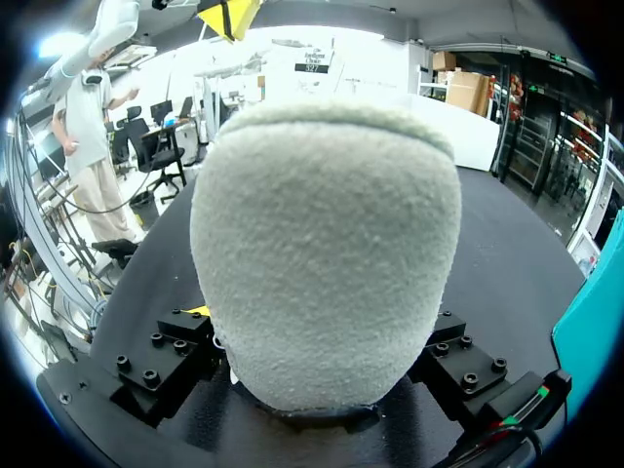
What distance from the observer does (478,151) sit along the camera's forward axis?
1.218 ft

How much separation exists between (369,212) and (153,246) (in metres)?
0.22

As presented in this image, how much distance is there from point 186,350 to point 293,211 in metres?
0.06

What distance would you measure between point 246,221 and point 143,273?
179mm

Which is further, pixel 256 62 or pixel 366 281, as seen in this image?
pixel 256 62

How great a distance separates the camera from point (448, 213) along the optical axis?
4.1 centimetres

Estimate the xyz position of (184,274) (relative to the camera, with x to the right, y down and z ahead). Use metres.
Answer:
(-0.107, 0.037, 0.145)

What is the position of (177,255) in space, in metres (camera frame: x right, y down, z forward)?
(-0.126, 0.024, 0.161)

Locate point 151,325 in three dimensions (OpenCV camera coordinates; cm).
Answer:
(-11.8, 6.9, 10.4)

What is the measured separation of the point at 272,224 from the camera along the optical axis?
0.04 m

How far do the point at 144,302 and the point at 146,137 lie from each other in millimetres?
1979

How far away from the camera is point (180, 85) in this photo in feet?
9.12

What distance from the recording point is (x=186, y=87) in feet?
9.29

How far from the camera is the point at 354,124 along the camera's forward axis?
0.125 feet

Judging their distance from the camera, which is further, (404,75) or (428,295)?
(404,75)

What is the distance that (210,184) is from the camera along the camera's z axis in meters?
0.04

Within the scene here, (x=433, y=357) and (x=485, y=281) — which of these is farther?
(x=485, y=281)

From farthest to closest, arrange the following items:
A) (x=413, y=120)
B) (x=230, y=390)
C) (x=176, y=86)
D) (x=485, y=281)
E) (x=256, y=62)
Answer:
(x=176, y=86), (x=256, y=62), (x=485, y=281), (x=230, y=390), (x=413, y=120)

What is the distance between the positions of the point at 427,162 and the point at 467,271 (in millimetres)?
171

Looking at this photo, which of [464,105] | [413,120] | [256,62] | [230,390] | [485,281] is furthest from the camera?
[464,105]

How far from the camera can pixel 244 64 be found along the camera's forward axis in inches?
46.49

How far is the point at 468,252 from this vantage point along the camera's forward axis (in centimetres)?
16.9

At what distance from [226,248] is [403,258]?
0.04 m
